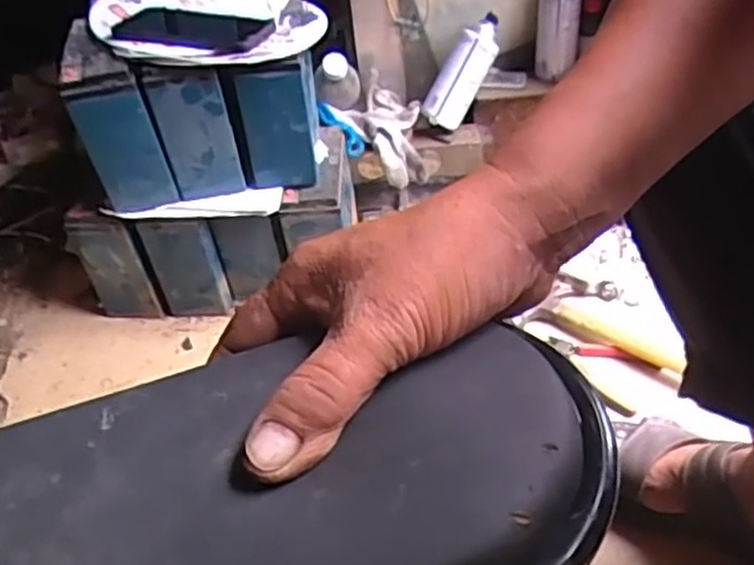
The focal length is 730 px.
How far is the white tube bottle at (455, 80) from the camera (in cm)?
107.0
